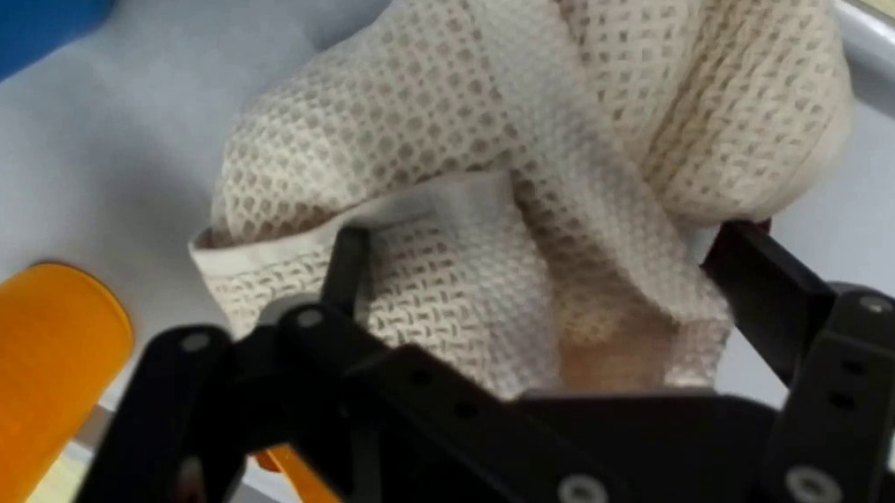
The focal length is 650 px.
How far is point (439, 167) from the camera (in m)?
0.144
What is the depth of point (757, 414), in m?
0.088
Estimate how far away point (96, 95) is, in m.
0.226
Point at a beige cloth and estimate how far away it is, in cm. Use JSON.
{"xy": [598, 59], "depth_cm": 13.6}
